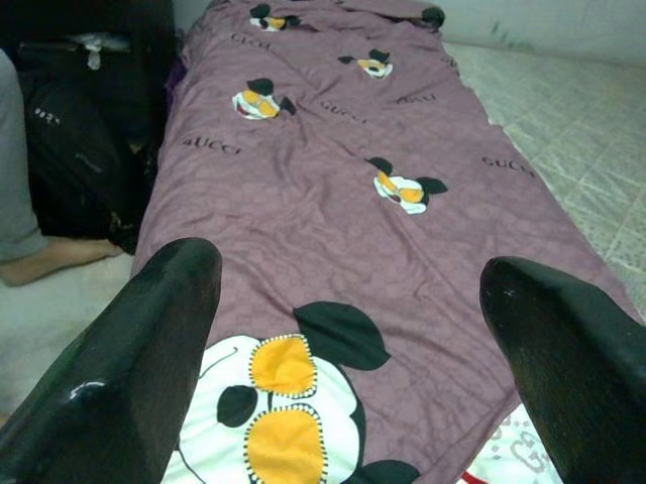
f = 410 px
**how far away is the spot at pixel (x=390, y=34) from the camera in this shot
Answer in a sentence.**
The camera's distance to the spot at pixel (x=390, y=34) comes out to 43.5 inches.

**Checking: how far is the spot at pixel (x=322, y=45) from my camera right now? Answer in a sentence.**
In this image, the depth of the spot at pixel (x=322, y=45) is roughly 39.7 inches.

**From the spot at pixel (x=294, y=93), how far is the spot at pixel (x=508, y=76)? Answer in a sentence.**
Taking depth into account, the spot at pixel (x=294, y=93) and the spot at pixel (x=508, y=76) are 27.4 inches apart.

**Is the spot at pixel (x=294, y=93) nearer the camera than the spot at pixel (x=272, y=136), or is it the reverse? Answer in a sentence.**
Between the spot at pixel (x=294, y=93) and the spot at pixel (x=272, y=136), the lens is nearest to the spot at pixel (x=272, y=136).

